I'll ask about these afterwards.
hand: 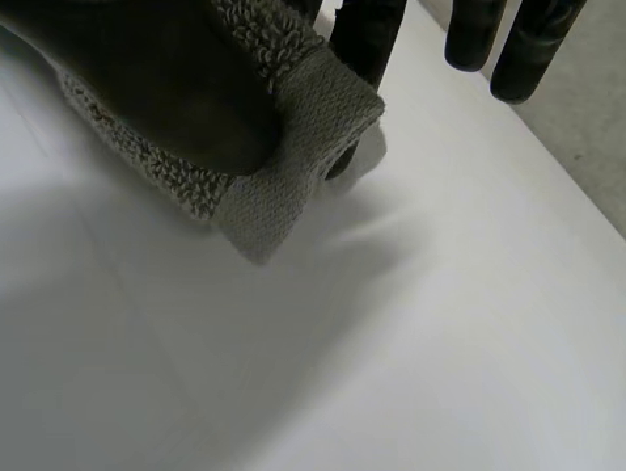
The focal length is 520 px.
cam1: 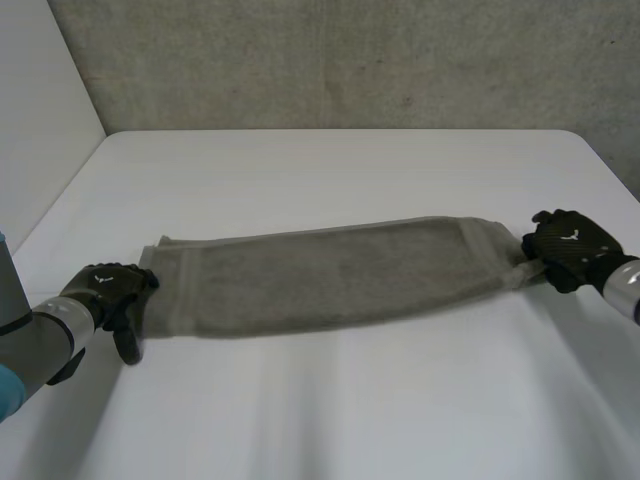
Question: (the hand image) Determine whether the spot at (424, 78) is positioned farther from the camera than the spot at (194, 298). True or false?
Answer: True

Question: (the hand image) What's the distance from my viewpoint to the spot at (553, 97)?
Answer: ~21.9 inches

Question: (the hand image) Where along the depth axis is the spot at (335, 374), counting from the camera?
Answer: ~10.2 inches

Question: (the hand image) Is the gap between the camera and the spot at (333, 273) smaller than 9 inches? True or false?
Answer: False

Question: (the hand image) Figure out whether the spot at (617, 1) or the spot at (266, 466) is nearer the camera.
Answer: The spot at (266, 466)

